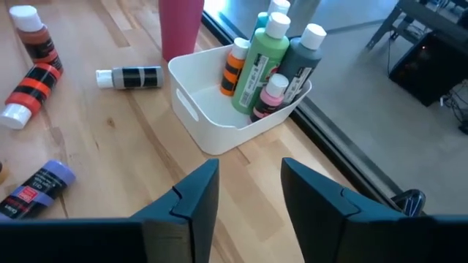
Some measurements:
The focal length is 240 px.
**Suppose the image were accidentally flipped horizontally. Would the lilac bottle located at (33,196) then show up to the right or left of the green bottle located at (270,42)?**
right

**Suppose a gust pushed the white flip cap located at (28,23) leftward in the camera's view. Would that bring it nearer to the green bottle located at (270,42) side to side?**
no

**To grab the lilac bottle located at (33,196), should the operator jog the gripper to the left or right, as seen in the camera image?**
left

